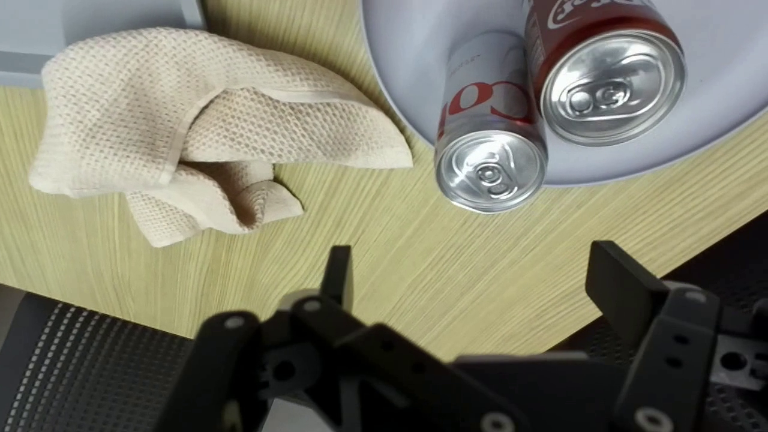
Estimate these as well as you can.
A grasp on the silver can at (x=491, y=126) requires a jaw opening of about 48 millimeters.
The silver can at (x=491, y=126) lies at roughly 201 millimeters from the camera.
